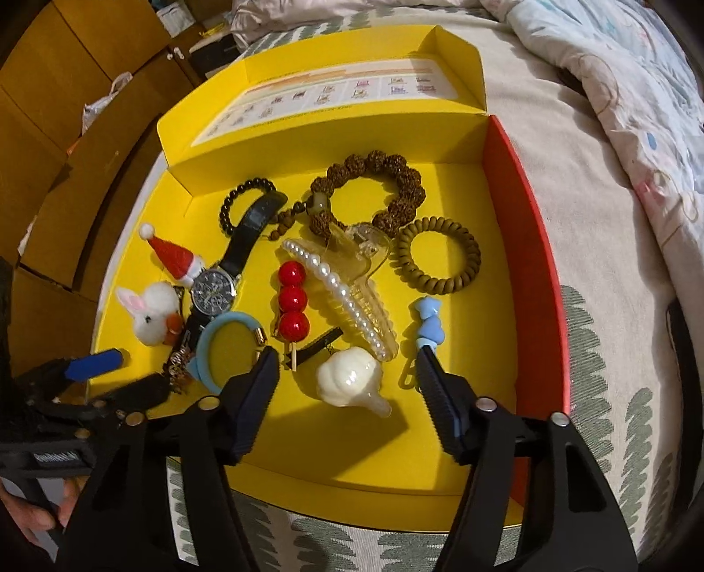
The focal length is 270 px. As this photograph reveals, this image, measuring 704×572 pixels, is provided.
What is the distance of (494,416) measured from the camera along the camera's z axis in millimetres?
66

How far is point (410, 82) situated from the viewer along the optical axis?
8.29 inches

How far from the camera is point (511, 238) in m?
0.153

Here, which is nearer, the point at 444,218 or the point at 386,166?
the point at 444,218

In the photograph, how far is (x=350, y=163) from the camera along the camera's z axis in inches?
8.30

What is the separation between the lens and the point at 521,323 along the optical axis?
135mm

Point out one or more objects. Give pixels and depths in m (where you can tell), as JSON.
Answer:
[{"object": "brown beaded bracelet", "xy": [374, 189]}, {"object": "olive coil hair tie", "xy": [438, 260]}, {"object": "open yellow box", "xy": [440, 467], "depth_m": 0.120}, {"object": "white garlic-shaped clip", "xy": [352, 381], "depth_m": 0.123}, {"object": "red bead hairpin", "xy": [293, 304], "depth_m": 0.167}, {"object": "small blue clip", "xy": [429, 324], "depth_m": 0.146}]

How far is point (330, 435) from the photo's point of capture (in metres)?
0.143

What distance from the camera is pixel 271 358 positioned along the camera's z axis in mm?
104

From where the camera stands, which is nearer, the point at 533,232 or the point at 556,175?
the point at 533,232

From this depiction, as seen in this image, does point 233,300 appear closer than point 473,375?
No

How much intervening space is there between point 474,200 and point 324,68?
0.294 m

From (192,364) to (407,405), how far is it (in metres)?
0.148

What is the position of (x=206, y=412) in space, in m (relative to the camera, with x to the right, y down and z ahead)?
(-0.043, 0.040, 0.068)

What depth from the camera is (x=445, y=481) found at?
11.6 cm

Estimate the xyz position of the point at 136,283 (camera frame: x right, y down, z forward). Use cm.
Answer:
(-20.9, 0.1, 21.1)

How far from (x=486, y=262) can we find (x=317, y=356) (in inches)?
4.98

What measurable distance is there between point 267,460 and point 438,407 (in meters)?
0.125
